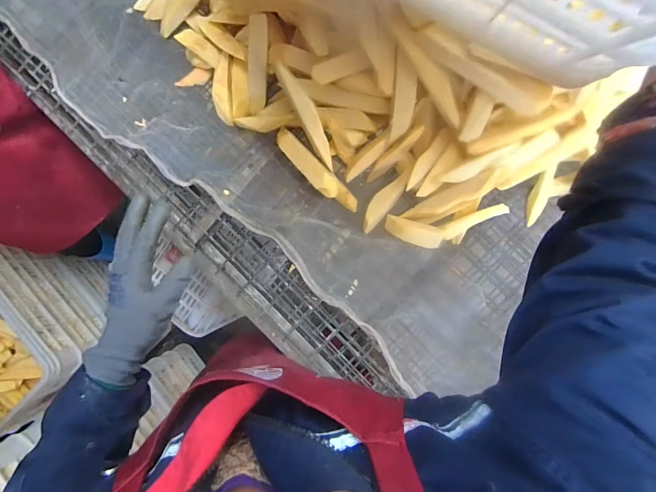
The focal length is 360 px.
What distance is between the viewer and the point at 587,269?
28.3cm

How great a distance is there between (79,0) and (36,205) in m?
0.42

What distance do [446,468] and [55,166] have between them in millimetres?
941

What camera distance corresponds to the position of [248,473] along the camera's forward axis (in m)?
0.22

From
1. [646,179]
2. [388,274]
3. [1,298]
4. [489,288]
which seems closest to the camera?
[646,179]

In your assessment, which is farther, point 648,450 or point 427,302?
point 427,302

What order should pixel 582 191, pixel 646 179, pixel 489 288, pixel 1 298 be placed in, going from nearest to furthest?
pixel 646 179, pixel 582 191, pixel 489 288, pixel 1 298

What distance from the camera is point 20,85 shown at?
687mm

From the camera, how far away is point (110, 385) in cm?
36.2

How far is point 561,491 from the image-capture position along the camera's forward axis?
7.21 inches

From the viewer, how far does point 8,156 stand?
680mm

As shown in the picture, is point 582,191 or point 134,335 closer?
point 582,191

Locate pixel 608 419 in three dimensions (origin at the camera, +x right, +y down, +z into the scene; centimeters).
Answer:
(16.2, 10.1, 20.7)

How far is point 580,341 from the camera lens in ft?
0.79

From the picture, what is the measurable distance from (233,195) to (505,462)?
547mm

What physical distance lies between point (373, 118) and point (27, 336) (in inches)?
40.14

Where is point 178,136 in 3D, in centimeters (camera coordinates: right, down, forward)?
(-27.0, -19.7, 64.3)

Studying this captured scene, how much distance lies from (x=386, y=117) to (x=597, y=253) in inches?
13.80

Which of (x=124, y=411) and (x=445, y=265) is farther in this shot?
(x=445, y=265)

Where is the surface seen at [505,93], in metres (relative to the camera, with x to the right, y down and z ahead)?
(0.231, -0.199, 0.465)

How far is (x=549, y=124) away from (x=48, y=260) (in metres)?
1.40

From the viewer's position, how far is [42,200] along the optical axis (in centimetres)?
77.7

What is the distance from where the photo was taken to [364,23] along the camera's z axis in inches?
17.96
